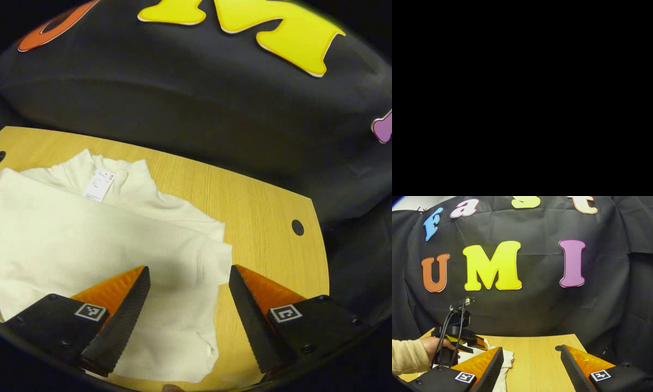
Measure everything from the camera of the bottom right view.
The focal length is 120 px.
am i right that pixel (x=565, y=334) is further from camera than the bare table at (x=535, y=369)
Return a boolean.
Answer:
true
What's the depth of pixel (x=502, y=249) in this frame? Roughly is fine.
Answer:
635 millimeters
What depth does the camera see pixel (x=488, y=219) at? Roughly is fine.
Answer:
613 millimeters
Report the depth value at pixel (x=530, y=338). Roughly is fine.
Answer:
733 millimeters
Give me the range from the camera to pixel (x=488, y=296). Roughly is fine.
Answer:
707 millimeters
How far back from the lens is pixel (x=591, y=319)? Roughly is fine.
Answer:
708 millimeters
